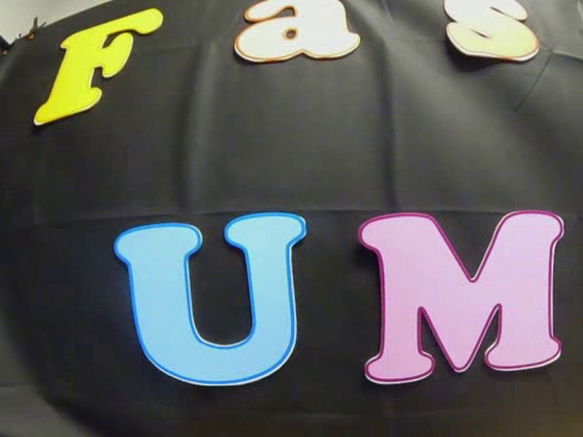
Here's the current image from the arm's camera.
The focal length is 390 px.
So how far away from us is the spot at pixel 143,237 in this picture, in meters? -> Roughly 0.625 meters from the viewpoint.
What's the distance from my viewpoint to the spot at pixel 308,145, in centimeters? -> Close to 62.9 centimeters.
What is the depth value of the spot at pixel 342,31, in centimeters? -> It's about 67.1 centimeters away.
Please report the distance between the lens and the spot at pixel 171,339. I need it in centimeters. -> Close to 60.2 centimeters.
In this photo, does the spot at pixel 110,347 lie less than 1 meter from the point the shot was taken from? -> yes
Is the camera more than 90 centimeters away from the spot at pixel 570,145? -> no
